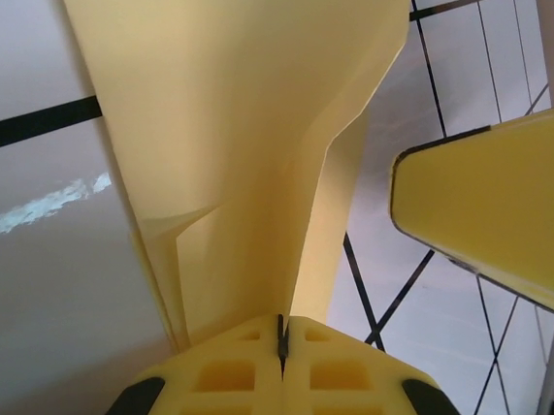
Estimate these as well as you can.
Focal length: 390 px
The fingertips will meet the paper at column 241, row 107 after a gripper-frame move of 1 centimetre left, 5 centimetres up and 3 centimetres forward.
